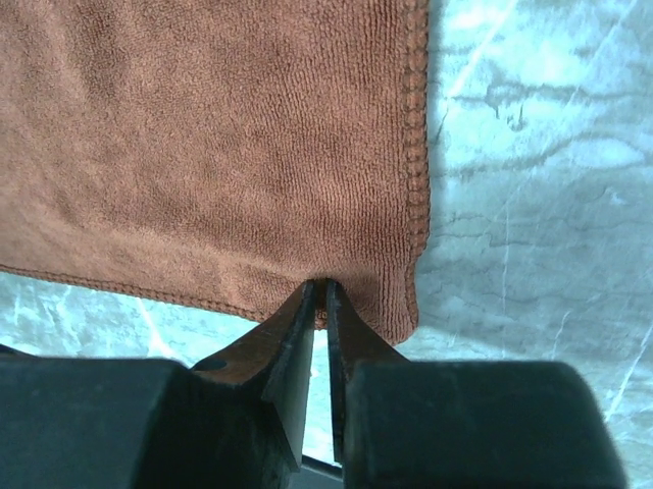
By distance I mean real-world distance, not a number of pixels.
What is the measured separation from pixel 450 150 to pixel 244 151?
63 mm

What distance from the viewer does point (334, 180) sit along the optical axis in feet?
0.401

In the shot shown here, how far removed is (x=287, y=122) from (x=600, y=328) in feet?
0.377

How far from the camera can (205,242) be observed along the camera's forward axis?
0.496 feet

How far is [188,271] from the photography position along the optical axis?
0.167m

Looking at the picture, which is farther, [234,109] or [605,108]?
[234,109]

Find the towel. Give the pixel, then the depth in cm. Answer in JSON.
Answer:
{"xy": [204, 153], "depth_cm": 13.3}

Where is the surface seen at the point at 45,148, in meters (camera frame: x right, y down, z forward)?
(-0.112, -0.037, 0.153)

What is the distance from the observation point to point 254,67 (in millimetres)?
113

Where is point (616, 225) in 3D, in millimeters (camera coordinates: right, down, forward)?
(75, -5, 106)

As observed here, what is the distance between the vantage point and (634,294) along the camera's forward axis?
0.114m

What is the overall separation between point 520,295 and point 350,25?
0.309 ft

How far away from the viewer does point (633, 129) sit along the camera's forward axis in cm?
9.4

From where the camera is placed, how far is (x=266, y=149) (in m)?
0.125

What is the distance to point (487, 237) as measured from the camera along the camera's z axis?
0.395ft

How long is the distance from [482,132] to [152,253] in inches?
5.25

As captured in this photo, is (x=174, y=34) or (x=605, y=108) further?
(x=174, y=34)

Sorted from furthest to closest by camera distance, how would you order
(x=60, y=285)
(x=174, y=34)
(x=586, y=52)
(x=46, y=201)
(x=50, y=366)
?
(x=60, y=285) → (x=46, y=201) → (x=174, y=34) → (x=586, y=52) → (x=50, y=366)
